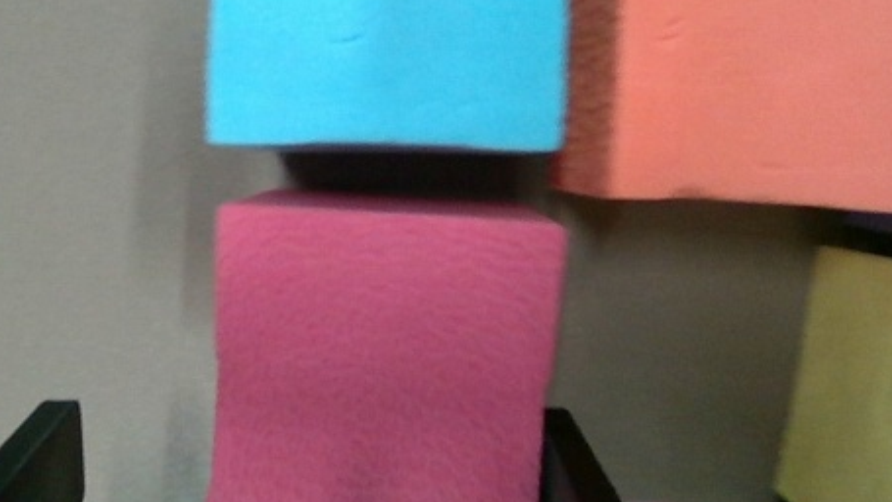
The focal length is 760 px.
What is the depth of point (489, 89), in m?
0.127
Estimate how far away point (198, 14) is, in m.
0.193
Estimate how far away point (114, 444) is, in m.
0.195
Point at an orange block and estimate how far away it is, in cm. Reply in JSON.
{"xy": [773, 4], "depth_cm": 12.3}
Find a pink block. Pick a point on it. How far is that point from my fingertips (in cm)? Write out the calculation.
Where the fingertips would meet: pixel (307, 446), depth ≈ 16.4 cm
Pink block: pixel (391, 326), depth ≈ 12.6 cm
Ahead = object depth − fingertip depth = 12.6 − 16.4 = -3.8 cm
Right of the fingertips ≈ 1.6 cm
Down from the fingertips ≈ -3.4 cm
Distance = √(ahead² + right² + down²) = √((-3.8)² + 1.6² + (-3.4)²) = 5.3 cm
